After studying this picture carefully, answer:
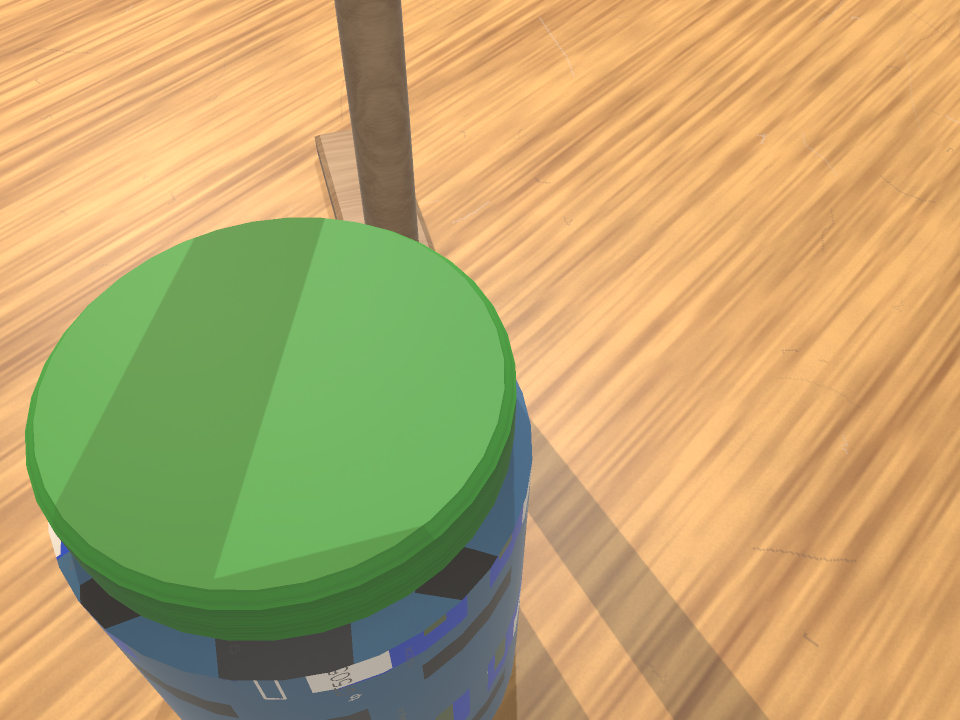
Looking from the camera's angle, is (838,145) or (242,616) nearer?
(242,616)

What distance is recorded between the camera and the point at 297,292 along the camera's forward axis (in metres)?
0.152

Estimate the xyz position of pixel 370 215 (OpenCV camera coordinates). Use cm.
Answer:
(-3.4, -4.5, 27.4)

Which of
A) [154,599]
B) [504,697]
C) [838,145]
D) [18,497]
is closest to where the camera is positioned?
[154,599]

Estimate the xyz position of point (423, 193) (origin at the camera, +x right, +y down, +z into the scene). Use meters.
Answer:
(-0.022, -0.065, 0.340)

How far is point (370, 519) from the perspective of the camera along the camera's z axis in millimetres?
124

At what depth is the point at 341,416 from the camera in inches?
5.34

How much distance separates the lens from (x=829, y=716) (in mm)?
217

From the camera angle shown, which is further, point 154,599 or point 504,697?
point 504,697

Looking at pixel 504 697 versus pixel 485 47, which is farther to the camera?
pixel 485 47

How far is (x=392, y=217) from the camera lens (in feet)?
0.892

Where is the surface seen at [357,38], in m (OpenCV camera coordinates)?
(-0.031, -0.083, 0.225)

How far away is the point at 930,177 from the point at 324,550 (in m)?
0.317

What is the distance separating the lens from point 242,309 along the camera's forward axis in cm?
14.9

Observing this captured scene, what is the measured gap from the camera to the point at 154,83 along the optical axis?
15.21 inches

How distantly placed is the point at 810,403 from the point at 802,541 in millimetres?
50

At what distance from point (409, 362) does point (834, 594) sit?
0.157 metres

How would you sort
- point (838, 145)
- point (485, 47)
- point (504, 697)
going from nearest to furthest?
point (504, 697) < point (838, 145) < point (485, 47)

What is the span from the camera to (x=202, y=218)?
33.1 cm

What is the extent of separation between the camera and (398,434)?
5.25 inches

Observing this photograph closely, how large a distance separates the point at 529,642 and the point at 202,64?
30.0cm

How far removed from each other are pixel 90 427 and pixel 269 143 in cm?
24.8

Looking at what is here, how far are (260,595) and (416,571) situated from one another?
22 mm
